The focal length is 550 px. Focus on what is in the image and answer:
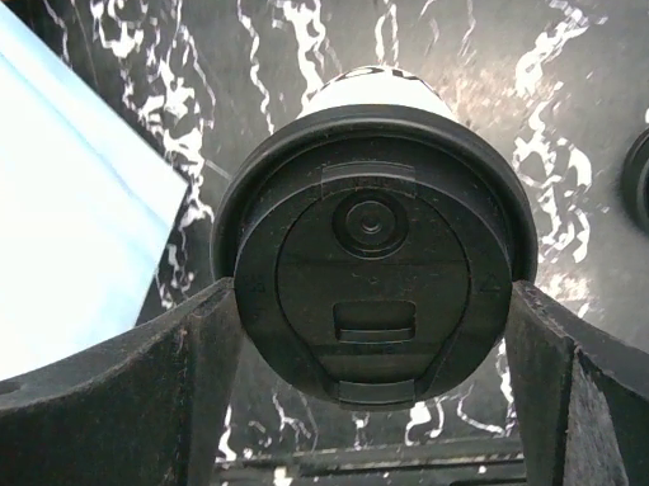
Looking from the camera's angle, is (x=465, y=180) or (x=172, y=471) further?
(x=465, y=180)

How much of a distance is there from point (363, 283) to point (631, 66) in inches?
12.59

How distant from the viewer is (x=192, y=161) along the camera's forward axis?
411mm

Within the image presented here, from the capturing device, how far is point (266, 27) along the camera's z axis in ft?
1.27

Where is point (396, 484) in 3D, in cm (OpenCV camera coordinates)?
(5.6, 18.5, 42.2)

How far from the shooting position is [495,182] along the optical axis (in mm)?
132

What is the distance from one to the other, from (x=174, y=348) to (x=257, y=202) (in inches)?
1.91

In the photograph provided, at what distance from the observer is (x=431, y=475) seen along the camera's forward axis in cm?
41.7

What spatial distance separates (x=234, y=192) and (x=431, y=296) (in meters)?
0.06

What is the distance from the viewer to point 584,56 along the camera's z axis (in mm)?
353

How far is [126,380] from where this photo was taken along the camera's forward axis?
0.09 m

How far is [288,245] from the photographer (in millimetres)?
134

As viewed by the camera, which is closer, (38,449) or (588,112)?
(38,449)

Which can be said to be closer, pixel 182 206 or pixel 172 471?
pixel 172 471

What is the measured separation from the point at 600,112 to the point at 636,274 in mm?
119

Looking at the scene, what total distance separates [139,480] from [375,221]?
0.239 ft

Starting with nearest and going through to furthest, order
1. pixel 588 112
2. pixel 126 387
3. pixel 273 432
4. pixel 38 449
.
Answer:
pixel 38 449 → pixel 126 387 → pixel 588 112 → pixel 273 432

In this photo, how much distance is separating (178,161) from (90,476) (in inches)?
14.17

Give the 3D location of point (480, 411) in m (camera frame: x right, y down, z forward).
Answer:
(0.117, 0.126, 0.402)

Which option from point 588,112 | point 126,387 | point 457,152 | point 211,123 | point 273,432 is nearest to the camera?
point 126,387

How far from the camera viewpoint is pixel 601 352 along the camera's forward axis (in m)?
0.09

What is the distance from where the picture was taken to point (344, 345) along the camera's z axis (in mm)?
146

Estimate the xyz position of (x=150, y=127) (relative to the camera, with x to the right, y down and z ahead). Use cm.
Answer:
(-12.3, -8.3, 41.3)
